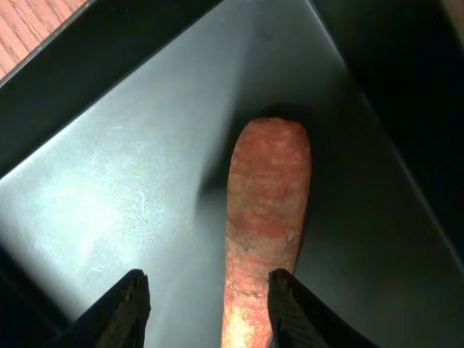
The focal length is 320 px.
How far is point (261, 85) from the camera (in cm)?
11.3
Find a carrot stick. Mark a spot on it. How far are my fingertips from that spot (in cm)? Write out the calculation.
Where the fingertips would meet: at (201, 285), depth ≈ 9.5 cm
Carrot stick: at (266, 209), depth ≈ 9.8 cm
Ahead = object depth − fingertip depth = 9.8 − 9.5 = 0.3 cm
Right of the fingertips ≈ 2.0 cm
Down from the fingertips ≈ -2.3 cm
Straight-line distance = √(ahead² + right² + down²) = √(0.3² + 2.0² + (-2.3)²) = 3.1 cm
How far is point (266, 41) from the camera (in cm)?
10.9
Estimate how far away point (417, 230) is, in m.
0.12
